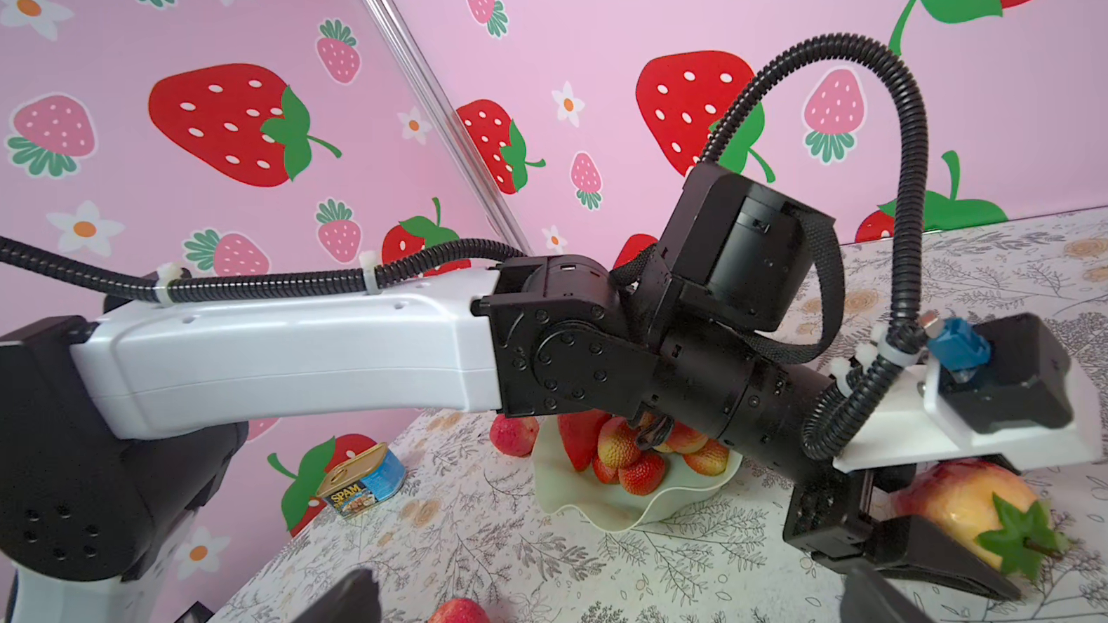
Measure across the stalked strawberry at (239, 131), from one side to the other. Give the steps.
Actual size ~ 16.7 cm
Edges: (217, 169), (276, 74)
Size in the image = sqrt((276 - 217)**2 + (169 - 74)**2) = 112 px
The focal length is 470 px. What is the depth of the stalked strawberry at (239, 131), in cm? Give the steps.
Depth = focal length * actual size / size in the image = 470 * 16.7 / 112 = 70.1 cm
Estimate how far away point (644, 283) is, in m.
0.227
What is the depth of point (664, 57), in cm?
62.6
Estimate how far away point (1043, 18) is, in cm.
40.8
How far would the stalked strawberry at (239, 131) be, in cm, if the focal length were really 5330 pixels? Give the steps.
Depth = focal length * actual size / size in the image = 5330 * 16.7 / 112 = 794.7 cm
